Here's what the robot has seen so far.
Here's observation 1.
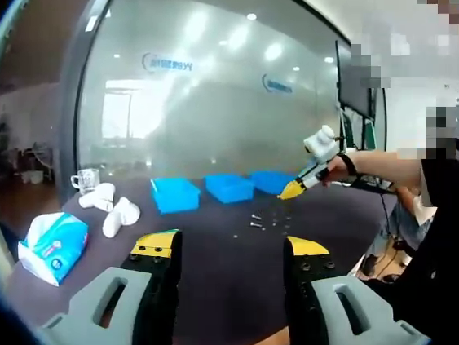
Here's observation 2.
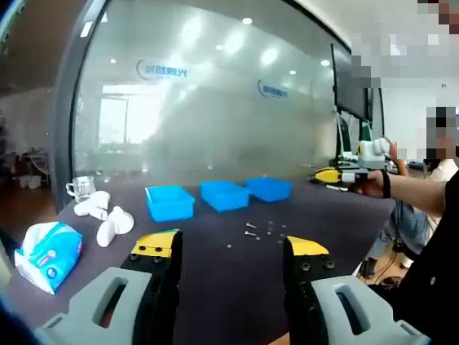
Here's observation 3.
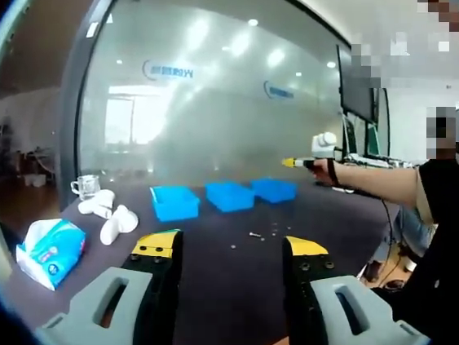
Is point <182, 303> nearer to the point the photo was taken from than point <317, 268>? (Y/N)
N
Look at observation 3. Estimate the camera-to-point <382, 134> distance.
172 cm
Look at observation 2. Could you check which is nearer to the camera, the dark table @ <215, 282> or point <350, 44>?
the dark table @ <215, 282>
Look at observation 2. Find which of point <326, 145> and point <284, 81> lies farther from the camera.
point <326, 145>
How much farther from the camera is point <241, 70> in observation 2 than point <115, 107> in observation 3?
23 cm
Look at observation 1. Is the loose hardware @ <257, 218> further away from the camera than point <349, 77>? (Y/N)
N
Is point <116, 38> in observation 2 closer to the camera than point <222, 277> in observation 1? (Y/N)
N
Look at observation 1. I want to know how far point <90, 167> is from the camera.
57 cm
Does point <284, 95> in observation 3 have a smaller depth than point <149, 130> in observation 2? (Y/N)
N
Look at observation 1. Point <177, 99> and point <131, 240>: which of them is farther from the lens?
point <177, 99>
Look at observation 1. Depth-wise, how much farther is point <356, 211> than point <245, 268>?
20 cm
